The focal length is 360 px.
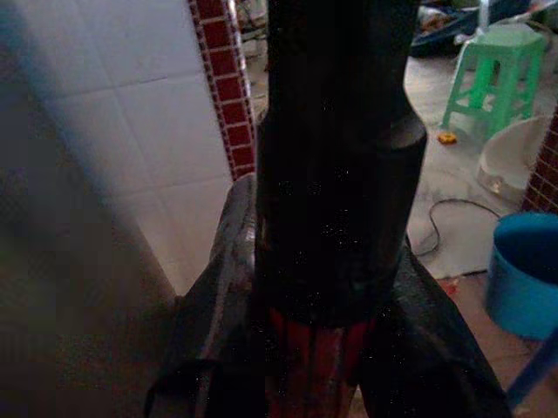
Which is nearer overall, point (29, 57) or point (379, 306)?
point (379, 306)

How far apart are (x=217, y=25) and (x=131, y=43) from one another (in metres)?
0.160

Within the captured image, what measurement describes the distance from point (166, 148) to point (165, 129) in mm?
45

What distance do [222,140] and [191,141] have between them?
6.7cm

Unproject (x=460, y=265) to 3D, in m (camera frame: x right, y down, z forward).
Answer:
(0.572, 0.195, 1.136)

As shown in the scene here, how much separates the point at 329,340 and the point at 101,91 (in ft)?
2.489

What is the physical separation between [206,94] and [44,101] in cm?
31.3

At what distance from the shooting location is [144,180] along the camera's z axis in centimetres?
81.0

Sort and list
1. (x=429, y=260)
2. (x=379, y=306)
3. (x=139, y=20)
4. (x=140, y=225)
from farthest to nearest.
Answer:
(x=429, y=260) → (x=140, y=225) → (x=139, y=20) → (x=379, y=306)

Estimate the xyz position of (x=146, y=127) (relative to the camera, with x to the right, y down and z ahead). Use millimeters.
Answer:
(-280, -159, 734)

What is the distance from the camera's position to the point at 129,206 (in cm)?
85.0

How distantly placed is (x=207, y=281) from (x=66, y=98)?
77.7 cm

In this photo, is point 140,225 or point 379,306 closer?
point 379,306

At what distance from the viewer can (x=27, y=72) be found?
654 mm

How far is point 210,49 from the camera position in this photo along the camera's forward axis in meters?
0.647

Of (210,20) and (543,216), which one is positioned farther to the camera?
(543,216)

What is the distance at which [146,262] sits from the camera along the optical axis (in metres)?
0.958

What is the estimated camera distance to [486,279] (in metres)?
0.987

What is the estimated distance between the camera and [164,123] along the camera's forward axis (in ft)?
2.399

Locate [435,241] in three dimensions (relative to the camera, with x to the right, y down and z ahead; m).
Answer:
(0.532, 0.129, 1.233)

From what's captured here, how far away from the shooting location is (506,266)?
33.14 inches

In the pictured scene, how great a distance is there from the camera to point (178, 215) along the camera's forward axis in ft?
2.868

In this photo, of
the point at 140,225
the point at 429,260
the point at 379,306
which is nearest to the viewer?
the point at 379,306
